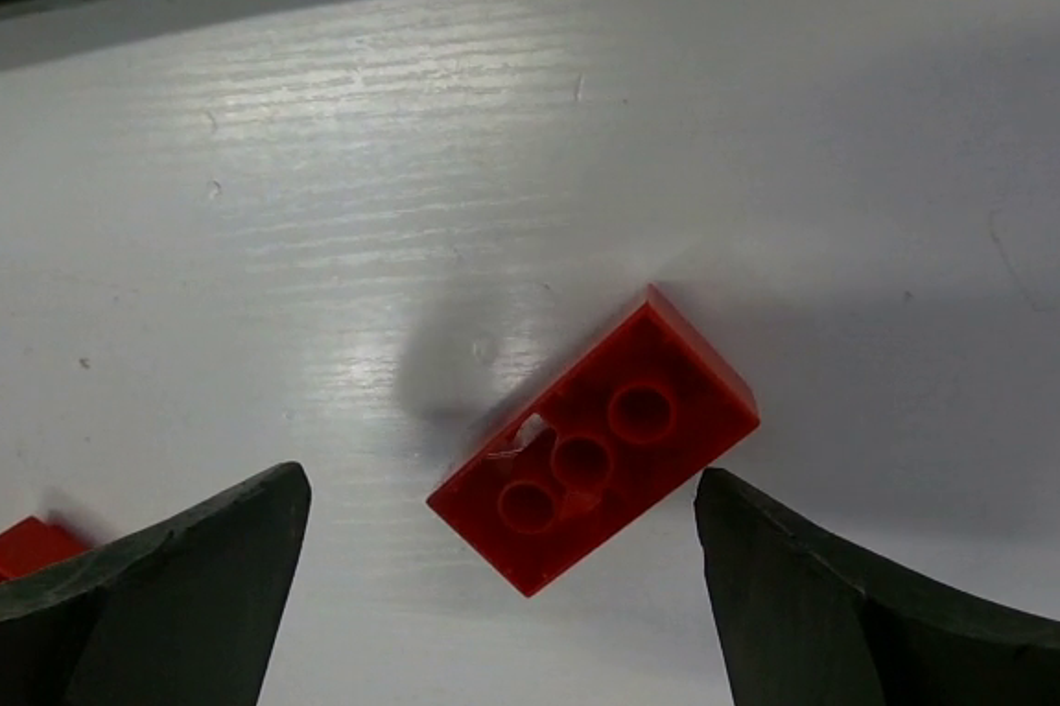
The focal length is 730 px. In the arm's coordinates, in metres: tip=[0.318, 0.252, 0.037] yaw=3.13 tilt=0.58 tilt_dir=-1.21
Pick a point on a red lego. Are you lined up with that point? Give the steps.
Red lego: pixel (651, 404)
Going straight down, the gripper lands at: (504, 479)
Gap right in the image ≈ 0.030 m
Gap up in the image ≈ 0.018 m
Image right, in the arm's axes = (cos(yaw), sin(yaw)) = (cos(3.13), sin(3.13)) = (-1.000, 0.012)
Image up, in the arm's axes = (-sin(yaw), cos(yaw)) = (-0.012, -1.000)
Move = gap right × image right + gap up × image up = 0.030 × (-1.000, 0.012) + 0.018 × (-0.012, -1.000) = (-0.030, -0.018) m
Target = tip + move = (0.318, 0.252) + (-0.030, -0.018) = (0.288, 0.234) m
Length of the move = √((-0.030)² + (-0.018)²) = 0.035 m
Lined up (within 0.02 m)? 0.035 ≥ 0.02, so no
